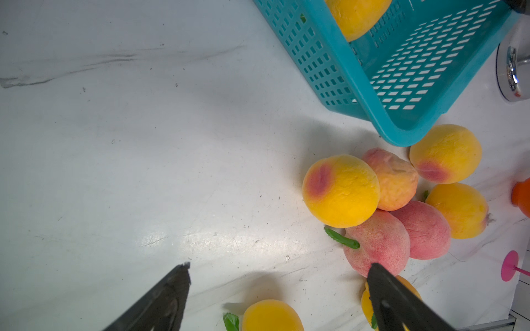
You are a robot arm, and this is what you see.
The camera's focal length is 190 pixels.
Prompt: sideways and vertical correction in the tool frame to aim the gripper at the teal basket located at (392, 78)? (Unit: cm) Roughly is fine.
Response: It's 14 centimetres to the right and 8 centimetres up in the gripper's frame.

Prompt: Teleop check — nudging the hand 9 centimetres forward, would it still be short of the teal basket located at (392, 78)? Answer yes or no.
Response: Yes.

